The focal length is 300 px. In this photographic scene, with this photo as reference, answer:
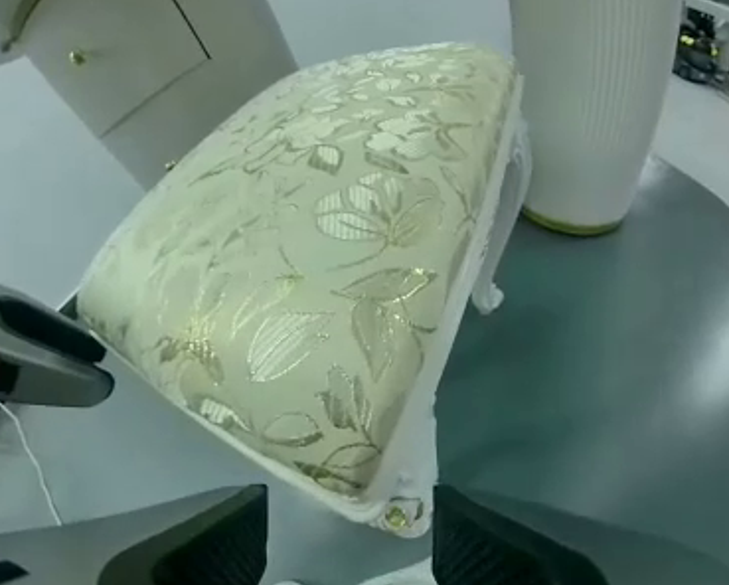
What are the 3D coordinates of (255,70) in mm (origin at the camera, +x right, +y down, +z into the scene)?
(-168, -365, 423)

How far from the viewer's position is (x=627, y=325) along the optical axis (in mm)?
439

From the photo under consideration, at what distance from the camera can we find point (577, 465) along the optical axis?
0.340 m

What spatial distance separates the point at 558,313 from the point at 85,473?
1.256 meters

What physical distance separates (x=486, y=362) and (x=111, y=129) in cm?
70.2

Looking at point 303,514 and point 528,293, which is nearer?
point 303,514

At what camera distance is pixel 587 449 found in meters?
0.348

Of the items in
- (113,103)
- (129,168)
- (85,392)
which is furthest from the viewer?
(129,168)

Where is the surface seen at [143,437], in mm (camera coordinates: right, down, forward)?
(-557, 347, 581)

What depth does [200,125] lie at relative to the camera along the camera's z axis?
0.403m

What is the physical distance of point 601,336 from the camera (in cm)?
44.2

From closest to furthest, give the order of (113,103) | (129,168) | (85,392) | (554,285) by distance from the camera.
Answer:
(85,392) < (113,103) < (129,168) < (554,285)

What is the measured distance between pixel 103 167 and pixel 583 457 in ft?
4.770

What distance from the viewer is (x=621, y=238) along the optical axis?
0.547 meters

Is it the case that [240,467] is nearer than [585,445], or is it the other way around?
[585,445]

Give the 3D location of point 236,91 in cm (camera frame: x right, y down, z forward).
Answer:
(-19.2, -31.7, 41.0)

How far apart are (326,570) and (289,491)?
5.76 inches

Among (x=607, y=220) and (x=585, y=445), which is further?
(x=607, y=220)

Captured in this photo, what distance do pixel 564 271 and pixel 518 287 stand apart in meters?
0.104

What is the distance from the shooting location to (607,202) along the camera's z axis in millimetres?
506

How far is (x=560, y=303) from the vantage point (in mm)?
501

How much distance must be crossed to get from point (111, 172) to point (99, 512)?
1066mm

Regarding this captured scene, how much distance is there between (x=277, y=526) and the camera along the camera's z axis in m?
0.397
